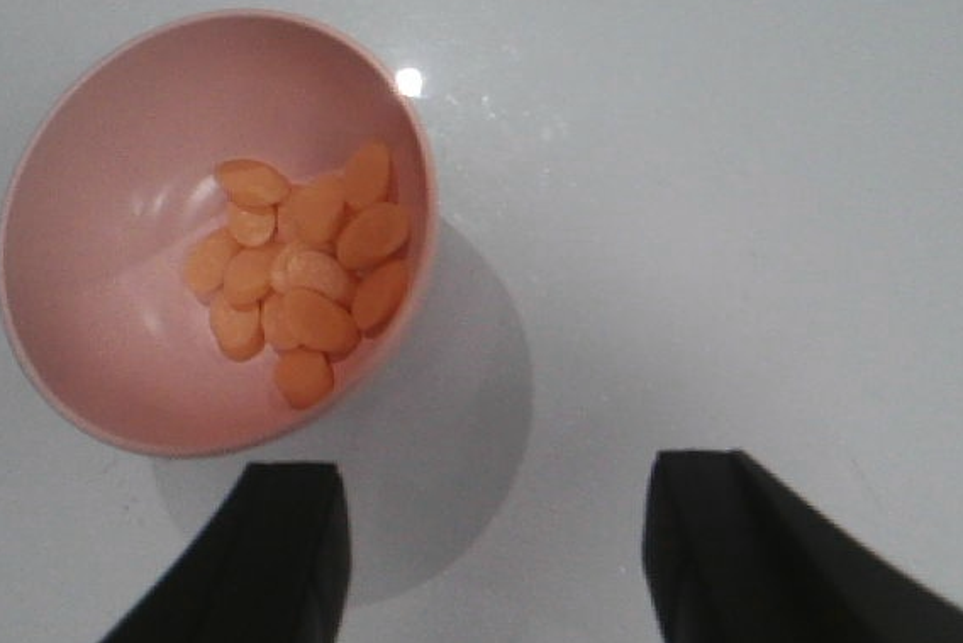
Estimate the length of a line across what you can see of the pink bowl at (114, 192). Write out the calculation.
True size: about 13.1 cm
Edges: (23, 365), (408, 101)
Apparent size = sqrt((408 - 23)^2 + (365 - 101)^2) = 467 px
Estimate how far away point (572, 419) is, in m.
0.270
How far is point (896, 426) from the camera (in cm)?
25.4
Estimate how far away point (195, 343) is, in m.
0.283
